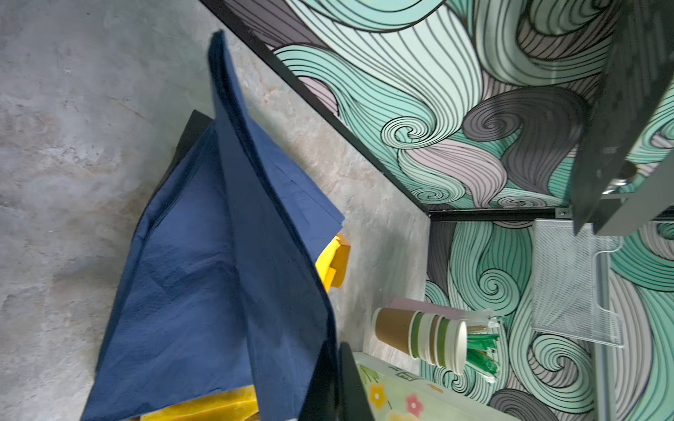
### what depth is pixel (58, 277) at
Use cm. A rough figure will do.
17 centimeters.

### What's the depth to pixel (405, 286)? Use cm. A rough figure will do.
67 centimeters.

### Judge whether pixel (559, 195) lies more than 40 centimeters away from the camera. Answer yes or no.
Yes.

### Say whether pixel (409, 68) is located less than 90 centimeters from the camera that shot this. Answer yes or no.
Yes.

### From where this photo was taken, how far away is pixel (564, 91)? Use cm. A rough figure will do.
34 centimeters.

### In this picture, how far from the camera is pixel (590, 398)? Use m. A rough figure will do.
0.58 meters.

